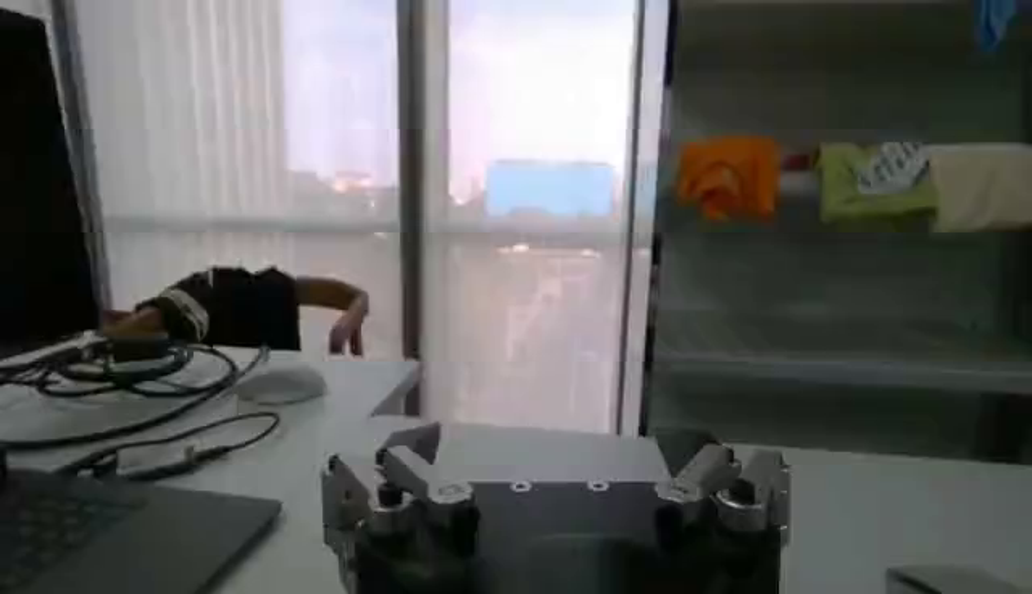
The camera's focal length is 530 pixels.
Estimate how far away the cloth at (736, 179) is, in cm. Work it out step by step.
True span ≈ 18.1 cm
Opposite edges: (679, 179), (778, 179)
Apparent span = 778 − 679 = 99 px
Distance = focal length × true span / apparent span = 530 × 18.1 / 99 = 96.9 cm
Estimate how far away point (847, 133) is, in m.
1.338
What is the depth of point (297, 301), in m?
1.666
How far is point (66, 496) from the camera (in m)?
0.404
